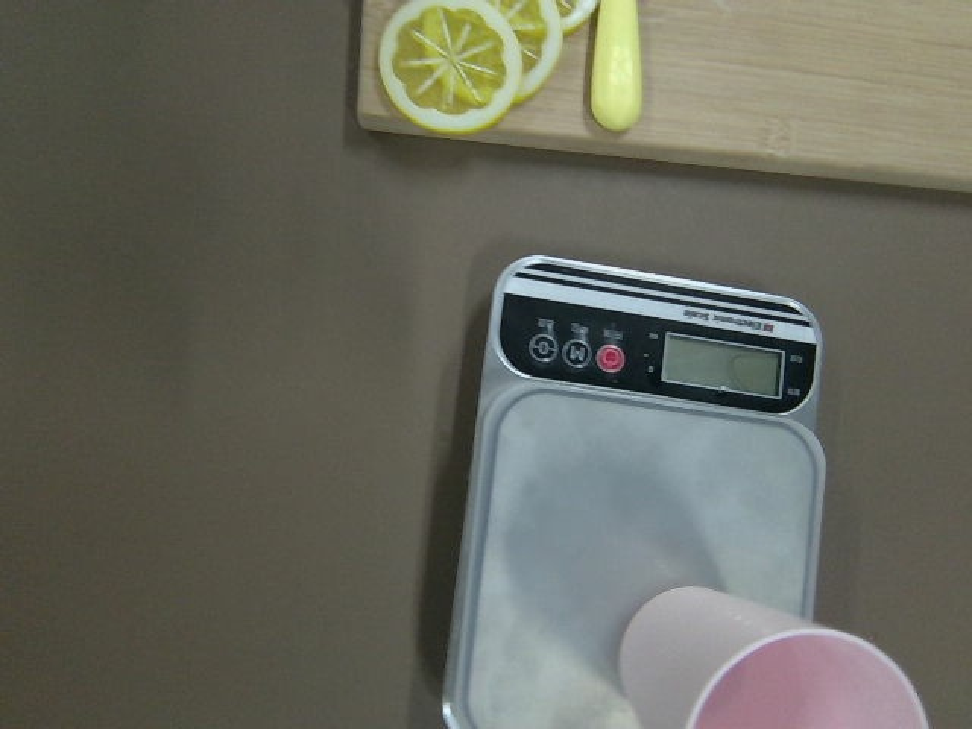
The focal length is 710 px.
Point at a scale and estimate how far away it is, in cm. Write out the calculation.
Pixel: (609, 515)
Edge pixels: (469, 488), (818, 532)
Apparent span = √((818 - 469)² + (532 - 488)²) = 352 px
Real span ≈ 14.5 cm
Distance = focal length · real span / apparent span = 710 · 14.5 / 352 = 29.2 cm
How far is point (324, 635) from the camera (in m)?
0.301
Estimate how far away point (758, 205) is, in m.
0.334
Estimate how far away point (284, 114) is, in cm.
30.9
